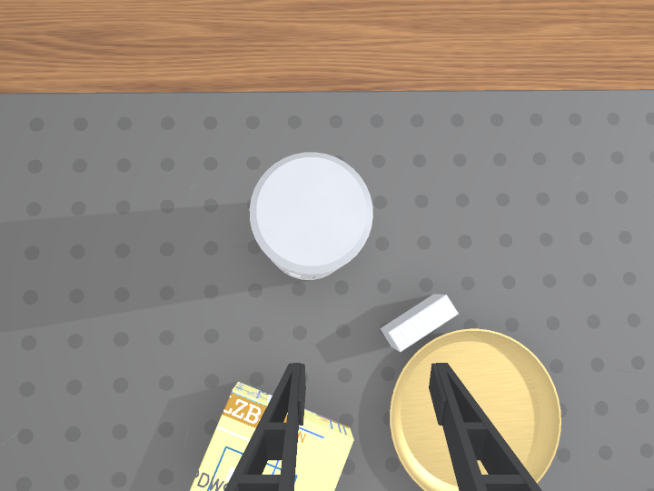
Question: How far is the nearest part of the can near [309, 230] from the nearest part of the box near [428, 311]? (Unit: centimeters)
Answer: Approximately 5.7 centimeters.

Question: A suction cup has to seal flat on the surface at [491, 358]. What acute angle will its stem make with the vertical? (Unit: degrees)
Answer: Approximately 0 deg.

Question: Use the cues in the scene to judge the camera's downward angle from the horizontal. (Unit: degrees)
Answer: Approximately 83 deg.

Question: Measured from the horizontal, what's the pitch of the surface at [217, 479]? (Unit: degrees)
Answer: Approximately 0 deg.

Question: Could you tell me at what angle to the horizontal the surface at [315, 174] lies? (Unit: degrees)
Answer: Approximately 0 deg.

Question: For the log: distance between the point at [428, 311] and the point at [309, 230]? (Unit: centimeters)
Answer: Approximately 13.2 centimeters.

